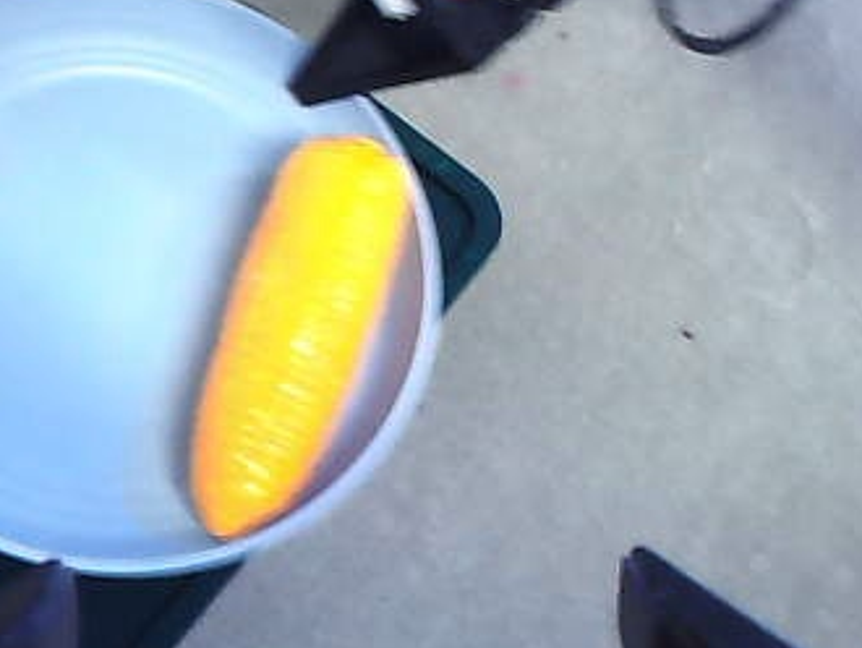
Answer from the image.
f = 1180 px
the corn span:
15.0 centimetres.
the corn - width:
4.9 centimetres.
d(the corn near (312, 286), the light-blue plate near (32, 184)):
11.4 centimetres.
